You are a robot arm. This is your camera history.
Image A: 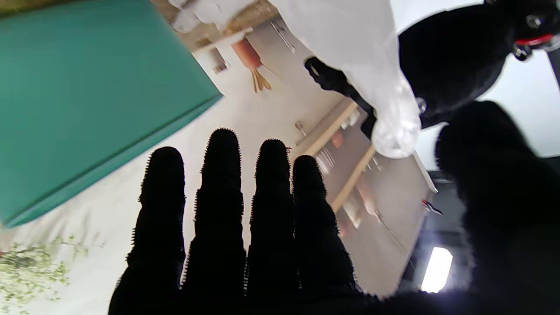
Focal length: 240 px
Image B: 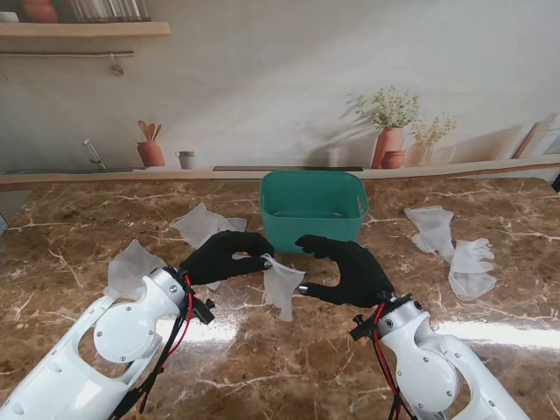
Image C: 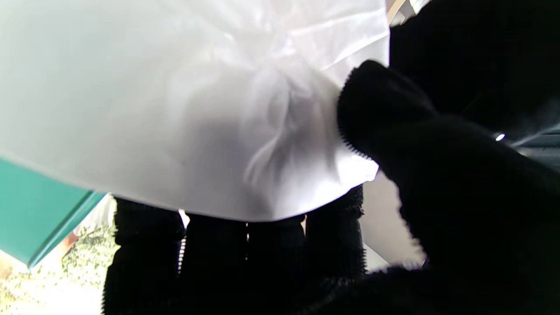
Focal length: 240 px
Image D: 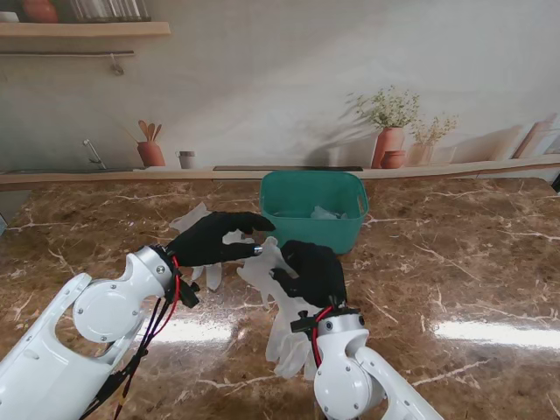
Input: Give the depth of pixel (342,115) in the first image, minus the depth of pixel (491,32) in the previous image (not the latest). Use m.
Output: 0.755 m
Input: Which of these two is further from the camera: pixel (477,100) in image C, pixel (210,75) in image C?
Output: pixel (477,100) in image C
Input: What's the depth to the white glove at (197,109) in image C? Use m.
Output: 0.093 m
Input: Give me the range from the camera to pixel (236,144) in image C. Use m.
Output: 0.094 m
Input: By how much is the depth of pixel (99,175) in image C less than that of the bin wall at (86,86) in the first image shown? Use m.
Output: 0.122 m
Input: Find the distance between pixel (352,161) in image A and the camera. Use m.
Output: 0.903 m
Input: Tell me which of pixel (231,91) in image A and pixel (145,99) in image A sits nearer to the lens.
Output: pixel (145,99) in image A
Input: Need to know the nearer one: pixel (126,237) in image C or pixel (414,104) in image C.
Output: pixel (414,104) in image C
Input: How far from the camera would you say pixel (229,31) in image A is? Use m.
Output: 0.608 m
